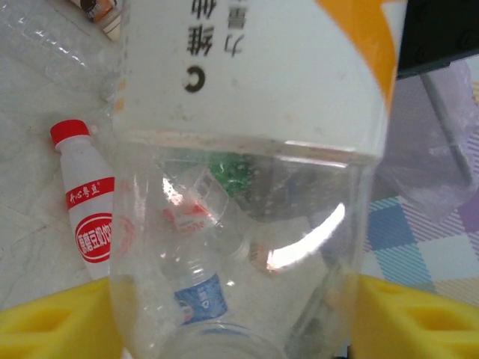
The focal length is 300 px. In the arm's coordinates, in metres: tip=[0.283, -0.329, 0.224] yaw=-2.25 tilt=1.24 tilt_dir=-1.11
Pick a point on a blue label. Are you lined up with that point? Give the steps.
Blue label: pixel (202, 302)
Where the gripper would land if lowered vertically: (237, 291)
Error right in the image ≈ -0.020 m
Error up in the image ≈ -0.007 m
Image right, in the arm's axes = (cos(yaw), sin(yaw)) = (cos(-2.25), sin(-2.25)) = (-0.628, -0.778)
Image up, in the arm's axes = (-sin(yaw), cos(yaw)) = (0.778, -0.628)
Move = error right * image right + error up * image up = -0.020 * (-0.628, -0.778) + (-0.007) * (0.778, -0.628) = (0.007, 0.020) m
Target = tip + move = (0.283, -0.329) + (0.007, 0.020) = (0.290, -0.309) m
Length of the move = sqrt(0.007^2 + 0.020^2) = 0.021 m
Lined up (within 0.02 m)? 0.021 >= 0.02, so no
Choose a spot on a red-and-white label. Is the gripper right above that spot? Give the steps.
Red-and-white label: pixel (93, 229)
Where the gripper would land if lowered vertically: (237, 291)
Error right in the image ≈ 0.015 m, ignoring height (the point only appears left of the landing spot because of the viewpoint)
Error up in the image ≈ 0.072 m
Image right, in the arm's axes = (cos(yaw), sin(yaw)) = (cos(-2.25), sin(-2.25)) = (-0.628, -0.778)
Image up, in the arm's axes = (-sin(yaw), cos(yaw)) = (0.778, -0.628)
Move = error right * image right + error up * image up = 0.015 * (-0.628, -0.778) + 0.072 * (0.778, -0.628) = (0.047, -0.057) m
Target = tip + move = (0.283, -0.329) + (0.047, -0.057) = (0.330, -0.386) m
Length of the move = sqrt(0.047^2 + (-0.057)^2) = 0.074 m
Lined up (within 0.02 m)? 0.074 >= 0.02, so no
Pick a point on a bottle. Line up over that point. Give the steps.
Bottle: pixel (39, 37)
Where the gripper would land if lowered vertically: (237, 291)
Error right in the image ≈ -0.075 m
Error up in the image ≈ 0.253 m
Image right, in the arm's axes = (cos(yaw), sin(yaw)) = (cos(-2.25), sin(-2.25)) = (-0.628, -0.778)
Image up, in the arm's axes = (-sin(yaw), cos(yaw)) = (0.778, -0.628)
Move = error right * image right + error up * image up = -0.075 * (-0.628, -0.778) + 0.253 * (0.778, -0.628) = (0.244, -0.101) m
Target = tip + move = (0.283, -0.329) + (0.244, -0.101) = (0.527, -0.430) m
Length of the move = sqrt(0.244^2 + (-0.101)^2) = 0.264 m
Lined up to begin with (within 0.02 m)? 0.264 >= 0.02, so no
